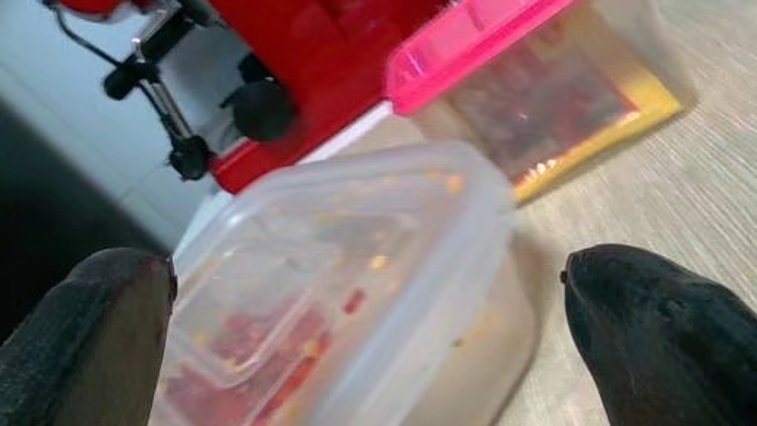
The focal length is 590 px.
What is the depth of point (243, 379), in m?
0.222
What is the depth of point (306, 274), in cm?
24.8
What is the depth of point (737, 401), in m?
0.061
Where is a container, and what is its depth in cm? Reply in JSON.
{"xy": [549, 68], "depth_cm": 21.1}
